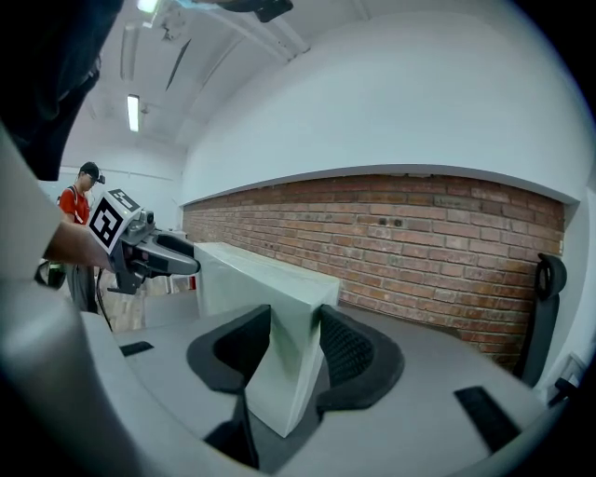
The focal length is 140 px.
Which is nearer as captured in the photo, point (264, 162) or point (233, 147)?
point (264, 162)

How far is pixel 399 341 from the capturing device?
0.377 meters

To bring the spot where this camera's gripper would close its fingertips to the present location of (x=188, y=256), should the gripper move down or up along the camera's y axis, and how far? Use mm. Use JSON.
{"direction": "up", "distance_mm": 22}

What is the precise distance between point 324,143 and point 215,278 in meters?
0.768

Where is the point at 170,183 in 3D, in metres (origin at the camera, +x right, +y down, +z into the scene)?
(-3.267, -1.384, 2.818)

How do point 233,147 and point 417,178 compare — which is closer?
point 417,178

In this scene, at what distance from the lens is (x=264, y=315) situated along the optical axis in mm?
86

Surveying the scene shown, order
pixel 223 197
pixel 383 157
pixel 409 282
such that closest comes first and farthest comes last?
pixel 383 157 → pixel 409 282 → pixel 223 197

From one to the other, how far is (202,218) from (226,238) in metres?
0.995

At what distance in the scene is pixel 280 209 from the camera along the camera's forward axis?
1.005m

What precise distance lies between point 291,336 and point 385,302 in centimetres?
70.1

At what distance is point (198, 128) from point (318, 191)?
3473mm

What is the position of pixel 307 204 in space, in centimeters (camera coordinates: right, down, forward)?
(7.1, -19.9, 86.7)

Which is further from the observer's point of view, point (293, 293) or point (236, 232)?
point (236, 232)

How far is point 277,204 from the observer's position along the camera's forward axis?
1.023m

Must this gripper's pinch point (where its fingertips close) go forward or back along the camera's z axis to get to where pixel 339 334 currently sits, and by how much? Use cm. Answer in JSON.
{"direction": "back", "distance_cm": 3.5}

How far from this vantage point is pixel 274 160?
0.864 m

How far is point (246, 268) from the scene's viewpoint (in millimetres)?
122

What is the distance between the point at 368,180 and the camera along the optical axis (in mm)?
648

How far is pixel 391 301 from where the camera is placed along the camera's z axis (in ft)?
1.860

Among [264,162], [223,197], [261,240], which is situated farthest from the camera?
[223,197]

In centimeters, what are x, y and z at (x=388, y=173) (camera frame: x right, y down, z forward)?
(44.8, -30.4, 58.1)

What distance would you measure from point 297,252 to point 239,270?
0.796 metres

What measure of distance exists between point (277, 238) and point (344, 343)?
97.0 cm

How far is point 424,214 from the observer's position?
19.54 inches

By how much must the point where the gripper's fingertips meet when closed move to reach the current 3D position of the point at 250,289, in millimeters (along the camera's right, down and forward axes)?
(-31, -8, 5)

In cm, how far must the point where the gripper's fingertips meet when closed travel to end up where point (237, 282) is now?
5.0
